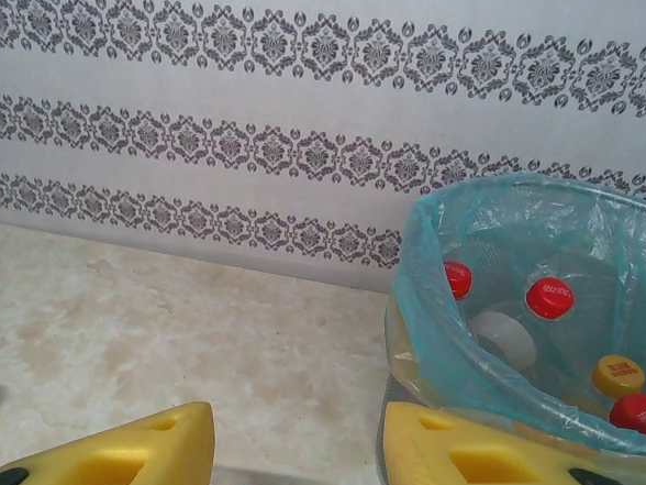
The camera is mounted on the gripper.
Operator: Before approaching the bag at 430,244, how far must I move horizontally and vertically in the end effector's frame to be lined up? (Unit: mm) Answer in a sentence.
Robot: It's 93 mm to the right and 49 mm down.
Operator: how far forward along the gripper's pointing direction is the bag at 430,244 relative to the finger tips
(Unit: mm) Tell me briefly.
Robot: 207 mm more.
